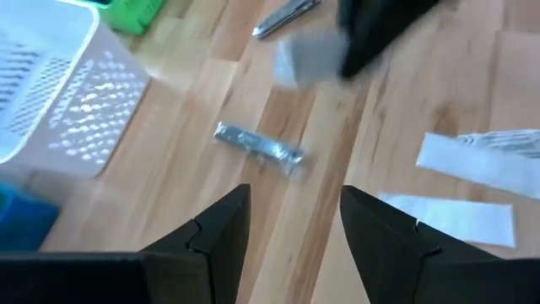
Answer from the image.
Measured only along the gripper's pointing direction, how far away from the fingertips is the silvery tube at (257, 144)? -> 12.8 centimeters
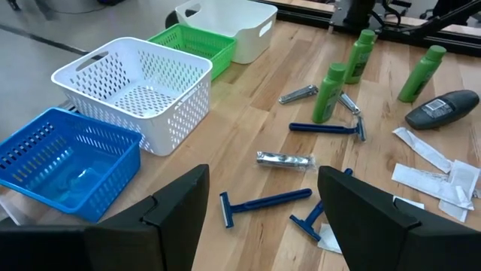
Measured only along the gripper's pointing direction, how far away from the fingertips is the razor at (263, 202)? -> 15.3 centimeters
